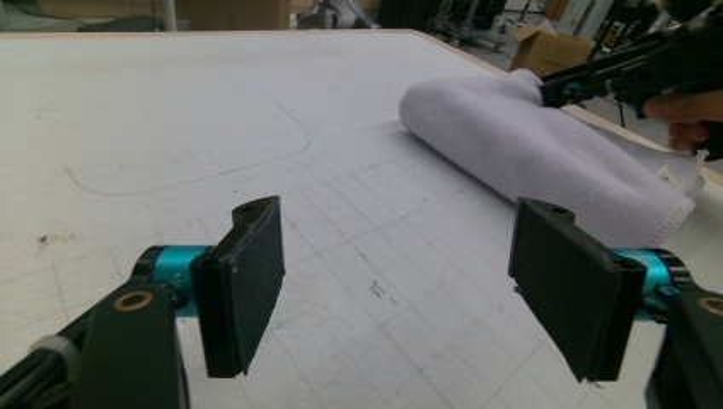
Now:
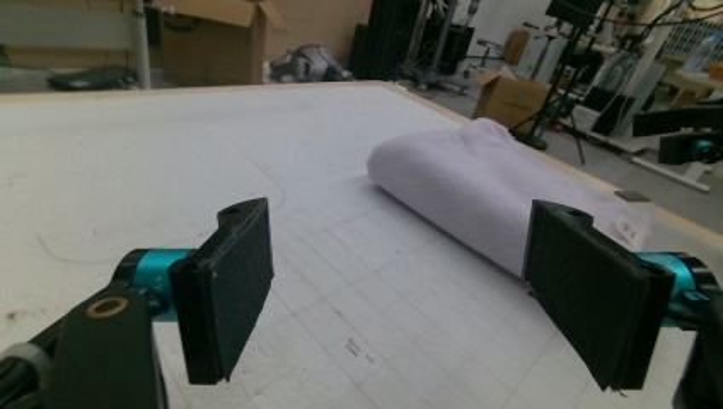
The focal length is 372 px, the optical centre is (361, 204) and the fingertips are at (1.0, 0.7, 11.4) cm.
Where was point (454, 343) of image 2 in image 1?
[481, 291]
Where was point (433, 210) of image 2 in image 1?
[466, 158]
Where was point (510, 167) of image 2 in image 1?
[549, 120]
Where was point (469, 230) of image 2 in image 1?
[504, 179]
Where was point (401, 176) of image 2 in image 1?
[433, 123]
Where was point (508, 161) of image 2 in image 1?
[547, 114]
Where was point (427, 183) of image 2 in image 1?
[460, 132]
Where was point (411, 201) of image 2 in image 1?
[443, 149]
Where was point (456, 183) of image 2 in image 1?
[491, 129]
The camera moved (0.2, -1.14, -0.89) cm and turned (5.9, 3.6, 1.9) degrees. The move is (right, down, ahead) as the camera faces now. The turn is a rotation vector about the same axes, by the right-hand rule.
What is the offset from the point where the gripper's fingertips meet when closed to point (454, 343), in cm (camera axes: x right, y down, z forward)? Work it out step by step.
In image 1: (481, 291)
Lens distortion: small
Corrected for the turn = (481, 291) rotated by (-5.9, -3.6, -1.9) degrees = (462, 327)
Disparity in y = 327 - 343 = -16 px
Pixels from centre = 327 - 204 = 123 px
Depth = (focal length * move down - pixels from centre * move ahead) / disparity = (372 * (-1.14) - 123 * (-0.89)) / (-16) = (-424.08 - (-109.47)) / (-16) = -314.61 / (-16) = 19.7 cm
Right of the camera = (x - centre x) * depth / focal length = (454 - 361) * 19.7 / 372 = 4.9 cm
Down from the camera = (y - centre y) * depth / focal length = (343 - 204) * 19.7 / 372 = 7.4 cm
From the fingertips = (right, down, depth) - fingertips = (4.9, 7.4, 19.7) - (1.0, 0.7, 11.4) = (3.9, 6.7, 8.3) cm
Is that point where the fingertips would close? no
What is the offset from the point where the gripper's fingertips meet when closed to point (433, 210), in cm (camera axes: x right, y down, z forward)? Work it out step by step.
In image 1: (466, 158)
Lens distortion: small
Corrected for the turn = (466, 158) rotated by (-5.9, -3.6, -1.9) degrees = (440, 194)
Disparity in y = 194 - 210 = -16 px
Pixels from centre = 194 - 204 = -10 px
Depth = (focal length * move down - pixels from centre * move ahead) / disparity = (372 * (-1.14) - (-10) * (-0.89)) / (-16) = (-424.08 - 8.9) / (-16) = -432.98 / (-16) = 27.1 cm
Right of the camera = (x - centre x) * depth / focal length = (433 - 361) * 27.1 / 372 = 5.2 cm
Down from the camera = (y - centre y) * depth / focal length = (210 - 204) * 27.1 / 372 = 0.4 cm
From the fingertips = (right, down, depth) - fingertips = (5.2, 0.4, 27.1) - (1.0, 0.7, 11.4) = (4.2, -0.3, 15.7) cm
Is that point where the fingertips would close? no
